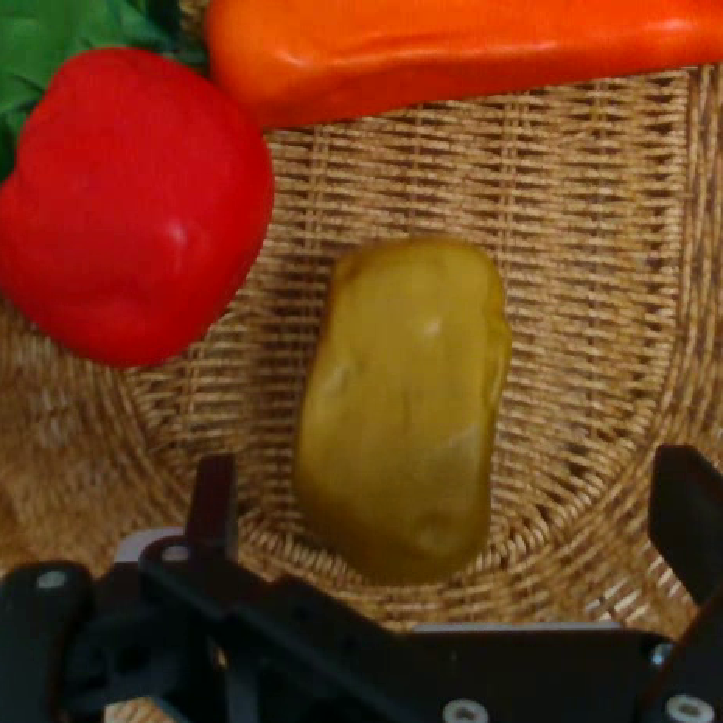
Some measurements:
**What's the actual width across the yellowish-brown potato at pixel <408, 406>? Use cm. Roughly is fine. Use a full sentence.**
The yellowish-brown potato at pixel <408, 406> is roughly 5 cm across.

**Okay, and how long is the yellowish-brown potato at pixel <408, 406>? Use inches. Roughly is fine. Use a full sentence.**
In the real world, the longest dimension of the yellowish-brown potato at pixel <408, 406> is about 4 in.

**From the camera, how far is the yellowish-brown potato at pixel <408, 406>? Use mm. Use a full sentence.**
The yellowish-brown potato at pixel <408, 406> is at a depth of 234 mm.

